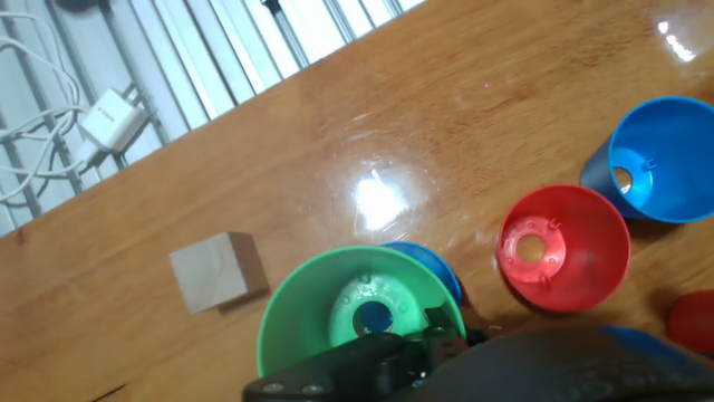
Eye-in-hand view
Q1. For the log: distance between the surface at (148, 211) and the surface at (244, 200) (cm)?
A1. 8.6

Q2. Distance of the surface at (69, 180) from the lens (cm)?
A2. 45.1

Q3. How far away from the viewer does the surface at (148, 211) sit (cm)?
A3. 43.7

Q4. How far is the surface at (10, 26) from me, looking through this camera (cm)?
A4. 47.4

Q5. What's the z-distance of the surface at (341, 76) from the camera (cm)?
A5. 42.7

